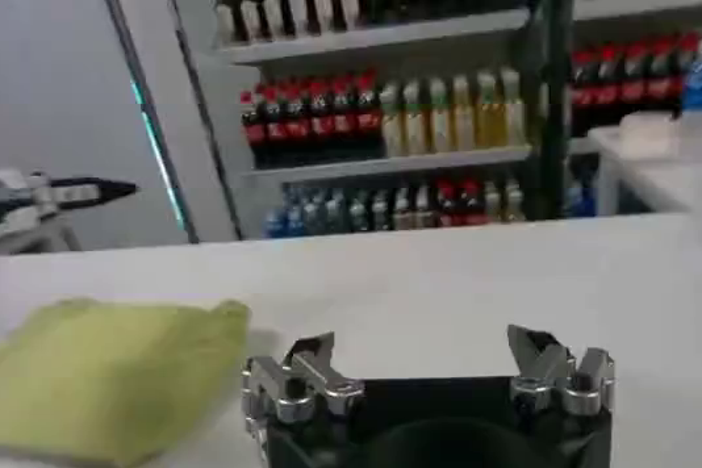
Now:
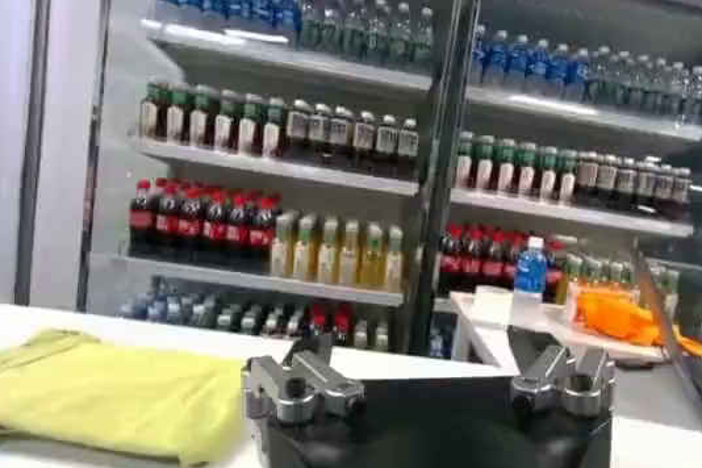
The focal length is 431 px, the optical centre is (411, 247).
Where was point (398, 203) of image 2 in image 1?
[508, 40]
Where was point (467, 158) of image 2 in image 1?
out of view
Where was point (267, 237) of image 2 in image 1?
[376, 118]
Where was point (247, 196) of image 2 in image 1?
[344, 79]
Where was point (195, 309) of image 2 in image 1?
[328, 205]
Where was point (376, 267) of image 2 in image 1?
[496, 122]
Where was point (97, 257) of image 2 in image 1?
[233, 177]
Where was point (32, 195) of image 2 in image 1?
[159, 133]
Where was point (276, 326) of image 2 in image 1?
[406, 206]
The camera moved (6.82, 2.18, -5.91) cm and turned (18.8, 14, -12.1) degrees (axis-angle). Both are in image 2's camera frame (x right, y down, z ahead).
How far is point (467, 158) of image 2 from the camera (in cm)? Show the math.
In image 1: out of view, so can't triangulate
Depth by eye ≈ 139.2 cm
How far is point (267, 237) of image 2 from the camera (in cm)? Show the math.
In image 1: (376, 118)
Lens distortion: small
With the camera's turn undone = (376, 118) rotated by (-18.8, -14, 12.1) degrees = (283, 245)
Parallax in x = 283 - 267 = 16 px
Pixels from centre = 283 - 411 = -128 px
Depth = (focal length · move right - pixels from centre · move ahead) / parallax = (431 · 6.82 - (-128) · (-5.91)) / 16 = (2939.42 - 756.48) / 16 = 2182.94 / 16 = 136.4 cm
